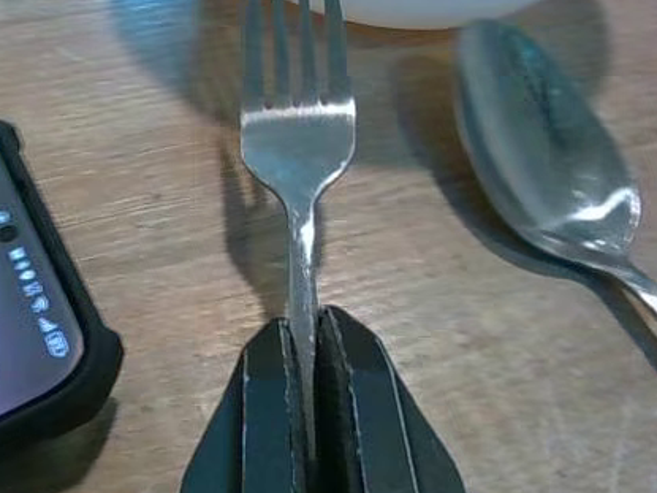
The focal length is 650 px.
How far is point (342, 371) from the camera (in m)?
0.085
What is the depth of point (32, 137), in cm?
15.5
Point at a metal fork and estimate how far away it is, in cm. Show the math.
Pixel: (296, 133)
Endpoints: (252, 171), (342, 171)
Size in pixels = 342 - 252 = 90 px
True size ≈ 1.7 cm
Distance = focal length * true size / size in pixels = 650 * 1.7 / 90 = 12.3 cm
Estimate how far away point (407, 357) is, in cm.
12.6
